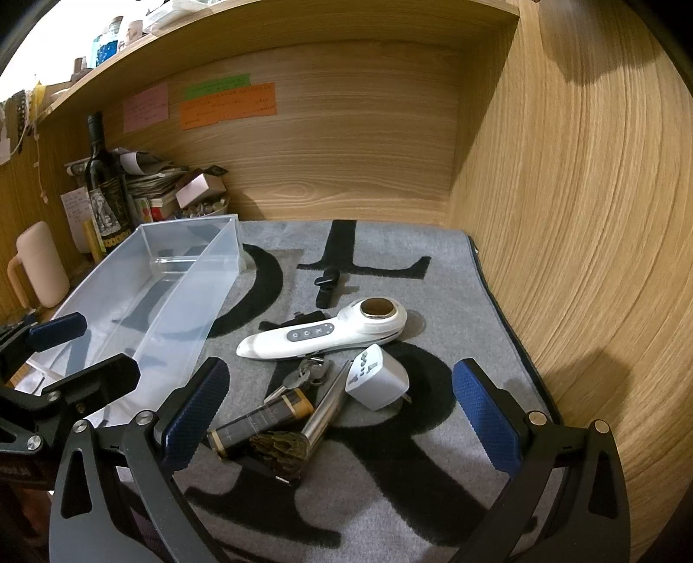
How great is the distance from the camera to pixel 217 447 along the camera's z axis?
0.477ft

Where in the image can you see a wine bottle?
(106, 186)

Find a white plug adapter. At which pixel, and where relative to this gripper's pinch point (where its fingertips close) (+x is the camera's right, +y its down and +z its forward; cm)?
(379,383), offset (2.5, 2.6, 3.7)

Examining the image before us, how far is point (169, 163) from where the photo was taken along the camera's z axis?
0.429 meters

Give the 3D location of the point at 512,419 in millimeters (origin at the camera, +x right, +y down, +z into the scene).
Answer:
(53, 40, 62)

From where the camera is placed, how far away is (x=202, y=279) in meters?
0.227

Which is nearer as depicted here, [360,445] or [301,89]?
[360,445]

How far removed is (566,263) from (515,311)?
89 millimetres

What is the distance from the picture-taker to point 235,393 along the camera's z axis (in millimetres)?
193

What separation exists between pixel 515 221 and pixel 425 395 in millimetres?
196

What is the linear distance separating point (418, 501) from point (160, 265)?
411mm

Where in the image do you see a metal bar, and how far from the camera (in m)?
(327,409), 0.173 m

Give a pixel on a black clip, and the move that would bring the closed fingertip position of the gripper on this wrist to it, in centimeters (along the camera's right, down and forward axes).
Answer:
[327, 286], offset (-1.4, -3.8, 15.8)

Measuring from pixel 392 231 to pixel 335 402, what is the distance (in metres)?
0.285

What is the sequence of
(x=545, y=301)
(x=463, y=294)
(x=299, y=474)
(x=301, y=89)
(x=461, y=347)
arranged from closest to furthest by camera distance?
(x=299, y=474)
(x=545, y=301)
(x=461, y=347)
(x=463, y=294)
(x=301, y=89)

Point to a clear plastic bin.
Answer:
[204,303]

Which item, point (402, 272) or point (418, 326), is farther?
point (402, 272)

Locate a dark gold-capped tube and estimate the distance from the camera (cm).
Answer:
(264, 418), 16.6 cm

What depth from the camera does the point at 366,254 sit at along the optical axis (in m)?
0.366

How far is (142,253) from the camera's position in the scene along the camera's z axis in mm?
303

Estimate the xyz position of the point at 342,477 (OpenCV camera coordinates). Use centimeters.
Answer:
(0.2, 12.1, 14.0)

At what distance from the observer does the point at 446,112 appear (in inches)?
14.04

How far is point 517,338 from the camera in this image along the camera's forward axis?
0.724ft
